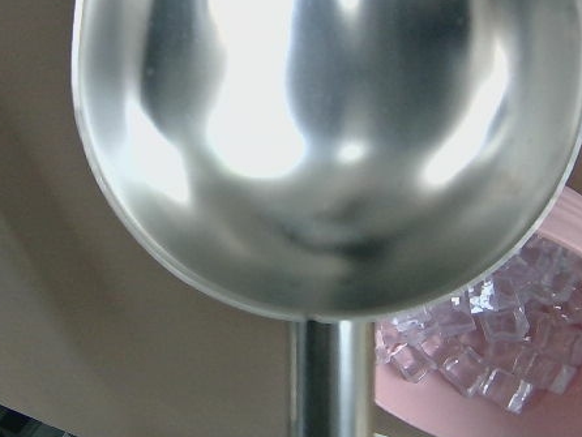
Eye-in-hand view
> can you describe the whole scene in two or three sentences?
a silver, rounded metal tool with a handle fills much of the view, with bright reflections on its curved surface. at the lower right there's a pink container holding lots of clear, ice-like cubes. the rest of the background is mostly a plain brownish surface.
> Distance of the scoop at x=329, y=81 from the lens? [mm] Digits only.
147
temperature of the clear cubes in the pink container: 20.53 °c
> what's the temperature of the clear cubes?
the clear cubes are at 20.53 °c.
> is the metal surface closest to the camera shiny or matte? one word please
shiny
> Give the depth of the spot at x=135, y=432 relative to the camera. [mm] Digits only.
947
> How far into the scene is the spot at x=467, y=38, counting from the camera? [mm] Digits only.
144
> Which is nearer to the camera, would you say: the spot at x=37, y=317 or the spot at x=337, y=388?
spot at x=337, y=388
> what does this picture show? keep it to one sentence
a shiny metal scoop or ladle-like tool seen up close, with a pink container of clear cubes partly visible behind it.
